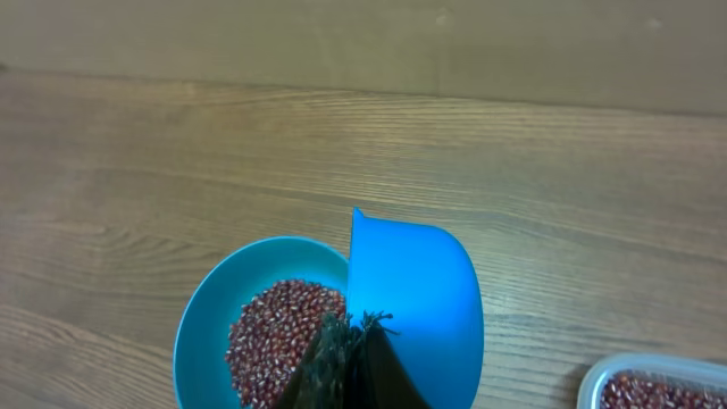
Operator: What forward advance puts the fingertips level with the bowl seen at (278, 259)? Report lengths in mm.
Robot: 215 millimeters.
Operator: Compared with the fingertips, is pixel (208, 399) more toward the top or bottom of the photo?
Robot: Bottom.
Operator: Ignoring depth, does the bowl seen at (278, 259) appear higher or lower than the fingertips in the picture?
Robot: Higher.
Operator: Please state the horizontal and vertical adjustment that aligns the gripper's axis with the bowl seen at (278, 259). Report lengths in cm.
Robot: Left: 7.6 centimeters, then down: 11.7 centimeters.
